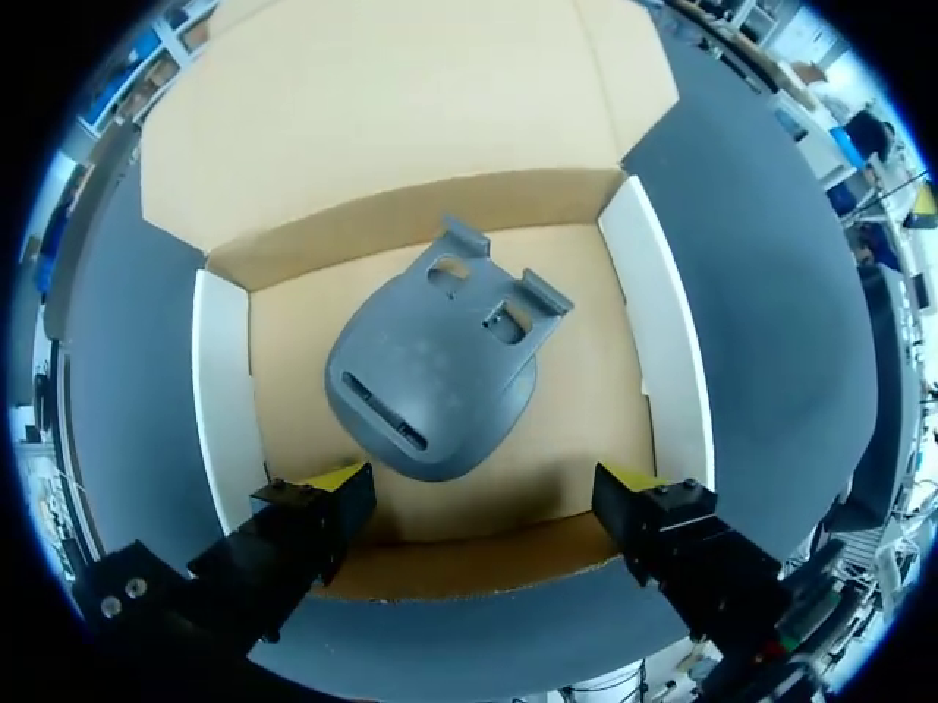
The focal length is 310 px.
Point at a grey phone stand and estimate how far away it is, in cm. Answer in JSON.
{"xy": [438, 368], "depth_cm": 11.7}
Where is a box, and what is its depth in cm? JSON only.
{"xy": [669, 353], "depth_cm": 11.5}
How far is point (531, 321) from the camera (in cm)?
12.2
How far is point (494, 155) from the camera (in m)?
0.10
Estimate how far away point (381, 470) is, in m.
0.13
